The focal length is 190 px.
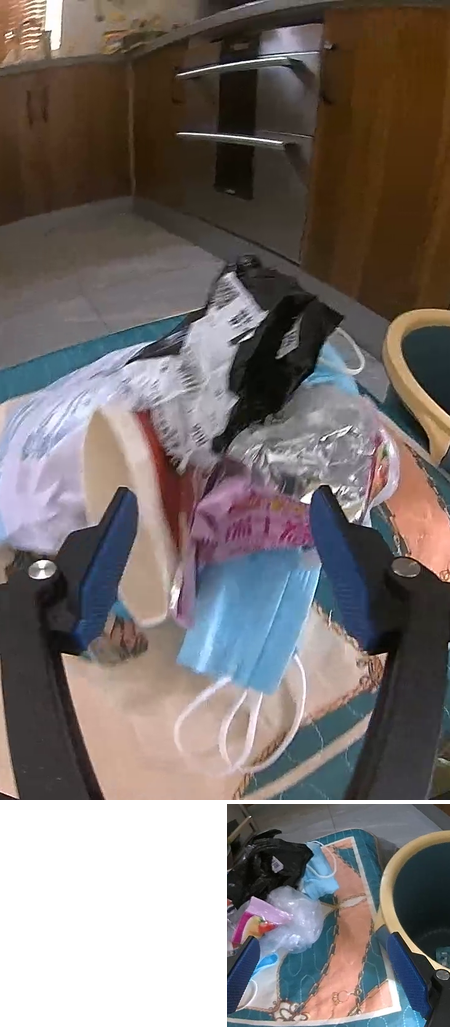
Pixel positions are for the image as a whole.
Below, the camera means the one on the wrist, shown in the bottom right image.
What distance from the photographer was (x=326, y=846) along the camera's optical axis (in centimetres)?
37.4

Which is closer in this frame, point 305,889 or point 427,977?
point 427,977

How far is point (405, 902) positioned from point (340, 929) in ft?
0.40

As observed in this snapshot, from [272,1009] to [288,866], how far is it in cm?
18.5

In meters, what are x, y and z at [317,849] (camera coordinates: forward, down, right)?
(0.248, -0.090, -0.028)

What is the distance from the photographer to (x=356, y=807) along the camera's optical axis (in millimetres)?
955

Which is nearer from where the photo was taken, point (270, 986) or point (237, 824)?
point (270, 986)

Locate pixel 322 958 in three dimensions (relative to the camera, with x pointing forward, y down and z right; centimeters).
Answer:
(23.9, 5.5, -1.9)

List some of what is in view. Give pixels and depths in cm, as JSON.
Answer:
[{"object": "small scrap", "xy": [448, 955], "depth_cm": 39.0}]

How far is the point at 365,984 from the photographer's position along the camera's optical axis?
0.664 ft

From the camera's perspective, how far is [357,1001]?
0.19m

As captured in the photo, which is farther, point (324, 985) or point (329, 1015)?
point (324, 985)

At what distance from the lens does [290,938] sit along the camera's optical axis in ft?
0.68

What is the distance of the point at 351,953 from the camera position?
23.1 centimetres

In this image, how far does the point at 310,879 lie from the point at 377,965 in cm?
13.5

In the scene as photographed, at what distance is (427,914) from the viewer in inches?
15.27

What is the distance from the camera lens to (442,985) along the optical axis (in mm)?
70

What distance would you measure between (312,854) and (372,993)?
0.18m
